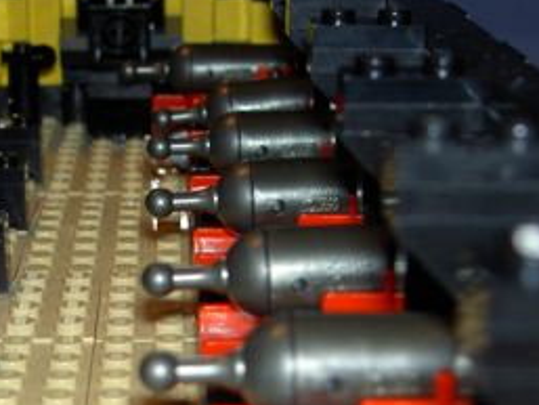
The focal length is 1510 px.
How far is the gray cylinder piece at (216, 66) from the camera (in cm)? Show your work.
Opposite edges: (118, 72), (294, 63)
Physical size ~ 4.1 cm
Size in pixels = sqrt((294 - 118)**2 + (72 - 63)**2) = 176 px
Distance from the camera = focal length * physical size / size in pixels = 1510 * 4.1 / 176 = 35.2 cm
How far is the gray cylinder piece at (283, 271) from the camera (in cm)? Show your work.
Opposite edges: (143, 288), (393, 250)
Physical size ~ 3.3 cm
Size in pixels = sqrt((393 - 143)**2 + (288 - 250)**2) = 253 px
Distance from the camera = focal length * physical size / size in pixels = 1510 * 3.3 / 253 = 19.7 cm
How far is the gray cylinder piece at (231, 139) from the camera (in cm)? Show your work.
Opposite edges: (147, 151), (335, 129)
Physical size ~ 3.4 cm
Size in pixels = sqrt((335 - 147)**2 + (151 - 129)**2) = 189 px
Distance from the camera = focal length * physical size / size in pixels = 1510 * 3.4 / 189 = 27.2 cm
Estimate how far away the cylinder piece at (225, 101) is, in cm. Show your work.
Opposite edges: (154, 114), (315, 90)
Physical size ~ 3.3 cm
Size in pixels = sqrt((315 - 154)**2 + (114 - 90)**2) = 163 px
Distance from the camera = focal length * physical size / size in pixels = 1510 * 3.3 / 163 = 30.6 cm
